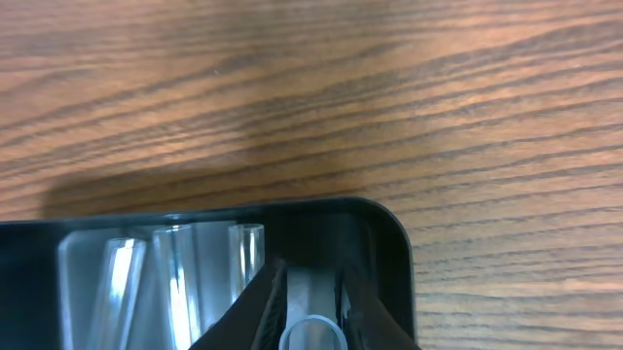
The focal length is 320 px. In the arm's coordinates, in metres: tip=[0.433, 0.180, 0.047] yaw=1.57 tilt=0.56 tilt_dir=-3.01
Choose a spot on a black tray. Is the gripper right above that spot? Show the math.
Black tray: pixel (318, 227)
Where the gripper would land: (320, 247)
Gap right in the image ≈ -0.001 m
Gap up in the image ≈ 0.009 m
Image right, in the arm's axes = (cos(yaw), sin(yaw)) = (cos(1.57), sin(1.57)) = (0.001, 1.000)
Image up, in the arm's axes = (-sin(yaw), cos(yaw)) = (-1.000, 0.001)
Move = gap right × image right + gap up × image up = -0.001 × (0.001, 1.000) + 0.009 × (-1.000, 0.001) = (-0.009, -0.001) m
Target = tip + move = (0.433, 0.180) + (-0.009, -0.001) = (0.424, 0.179) m
Distance to move = √((-0.009)² + (-0.001)²) = 0.009 m
Lined up (within 0.02 m)? 0.009 < 0.02, so yes
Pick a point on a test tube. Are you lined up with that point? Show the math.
Test tube: pixel (124, 252)
Where the gripper would land: (320, 247)
Gap right in the image ≈ -0.101 m
Gap up in the image ≈ -0.006 m
Image right, in the arm's axes = (cos(yaw), sin(yaw)) = (cos(1.57), sin(1.57)) = (0.001, 1.000)
Image up, in the arm's axes = (-sin(yaw), cos(yaw)) = (-1.000, 0.001)
Move = gap right × image right + gap up × image up = -0.101 × (0.001, 1.000) + (-0.006) × (-1.000, 0.001) = (0.006, -0.101) m
Target = tip + move = (0.433, 0.180) + (0.006, -0.101) = (0.439, 0.079) m
Distance to move = √(0.006² + (-0.101)²) = 0.101 m
Lined up (within 0.02 m)? 0.101 ≥ 0.02, so no
